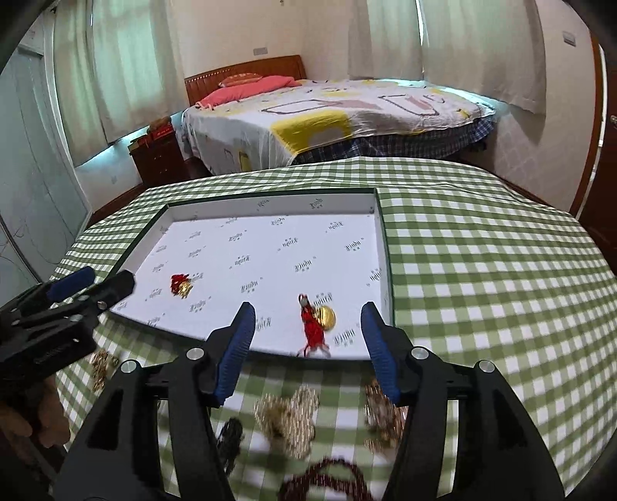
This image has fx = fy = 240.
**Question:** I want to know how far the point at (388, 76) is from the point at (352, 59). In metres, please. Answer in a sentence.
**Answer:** A string stretched from the point at (388, 76) to the point at (352, 59) would measure 0.436m.

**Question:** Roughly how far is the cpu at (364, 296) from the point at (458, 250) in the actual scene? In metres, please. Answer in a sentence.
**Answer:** I don't see the cpu anywhere in the frame.

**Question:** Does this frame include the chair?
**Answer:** no

